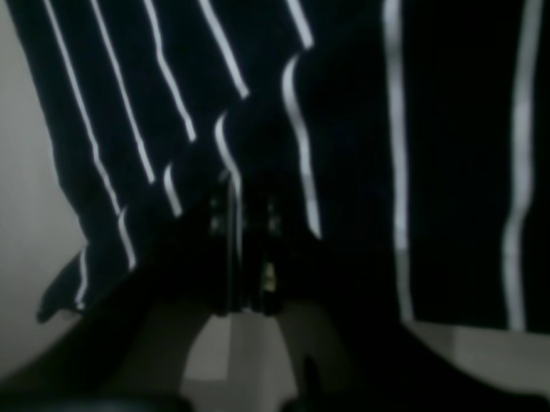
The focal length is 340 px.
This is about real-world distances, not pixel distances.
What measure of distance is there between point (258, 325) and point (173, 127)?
92 millimetres

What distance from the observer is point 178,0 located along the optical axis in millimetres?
133

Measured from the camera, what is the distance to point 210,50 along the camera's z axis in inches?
5.23

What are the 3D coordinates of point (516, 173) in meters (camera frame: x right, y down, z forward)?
(0.070, -0.009, 0.106)

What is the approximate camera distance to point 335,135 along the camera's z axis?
0.119 metres

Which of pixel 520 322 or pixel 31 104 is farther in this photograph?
pixel 31 104

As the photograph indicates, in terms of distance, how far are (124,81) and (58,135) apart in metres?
0.054

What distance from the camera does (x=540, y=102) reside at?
0.335 ft

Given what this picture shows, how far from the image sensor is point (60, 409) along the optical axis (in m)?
0.036

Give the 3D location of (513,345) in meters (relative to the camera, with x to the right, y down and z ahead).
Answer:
(0.076, 0.045, 0.115)

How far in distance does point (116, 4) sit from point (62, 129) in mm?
68

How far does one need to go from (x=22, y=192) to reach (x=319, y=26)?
0.188m

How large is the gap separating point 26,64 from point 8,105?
0.029 metres

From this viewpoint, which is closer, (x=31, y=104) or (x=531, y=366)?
(x=531, y=366)

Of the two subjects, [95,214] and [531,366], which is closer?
[531,366]

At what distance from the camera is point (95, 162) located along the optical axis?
0.162 meters

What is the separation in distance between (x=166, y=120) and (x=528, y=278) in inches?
5.55

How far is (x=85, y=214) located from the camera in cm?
17.1

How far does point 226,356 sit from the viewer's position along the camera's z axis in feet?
0.510

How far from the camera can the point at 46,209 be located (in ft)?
0.601

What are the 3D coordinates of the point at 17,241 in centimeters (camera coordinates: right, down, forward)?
(-16.2, 2.3, 19.9)
